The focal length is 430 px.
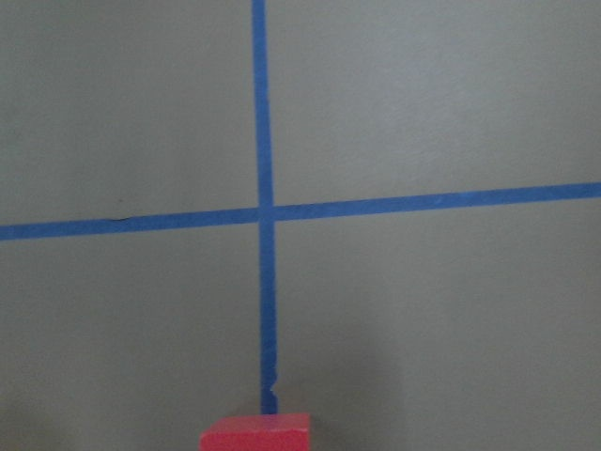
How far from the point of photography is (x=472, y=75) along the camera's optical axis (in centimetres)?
29.8

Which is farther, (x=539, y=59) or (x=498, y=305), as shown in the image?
(x=539, y=59)

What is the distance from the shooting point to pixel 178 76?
30.8 cm

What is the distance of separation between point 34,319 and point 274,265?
15.2cm

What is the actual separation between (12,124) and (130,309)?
6.36 inches

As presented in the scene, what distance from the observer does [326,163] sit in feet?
0.94

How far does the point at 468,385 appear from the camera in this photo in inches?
9.68

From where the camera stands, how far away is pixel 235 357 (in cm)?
25.5

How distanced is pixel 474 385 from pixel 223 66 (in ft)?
0.86

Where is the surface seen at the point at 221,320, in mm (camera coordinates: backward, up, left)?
(-261, -58, 48)

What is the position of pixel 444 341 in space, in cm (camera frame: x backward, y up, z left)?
(-25.3, -6.9, -8.4)

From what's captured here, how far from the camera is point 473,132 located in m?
0.29

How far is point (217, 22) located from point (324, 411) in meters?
0.28

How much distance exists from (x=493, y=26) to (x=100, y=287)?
1.050 ft

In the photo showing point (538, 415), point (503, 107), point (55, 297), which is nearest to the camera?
point (538, 415)

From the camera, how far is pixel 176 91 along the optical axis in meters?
0.30

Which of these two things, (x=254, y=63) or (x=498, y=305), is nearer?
(x=498, y=305)

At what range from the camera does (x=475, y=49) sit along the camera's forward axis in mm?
303

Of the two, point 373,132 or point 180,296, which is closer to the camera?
point 180,296

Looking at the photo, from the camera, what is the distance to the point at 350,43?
0.31 metres

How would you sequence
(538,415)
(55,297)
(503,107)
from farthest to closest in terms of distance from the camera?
(503,107)
(55,297)
(538,415)

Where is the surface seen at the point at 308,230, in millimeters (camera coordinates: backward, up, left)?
(-274, -4, -5)

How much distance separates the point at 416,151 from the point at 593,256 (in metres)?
0.12
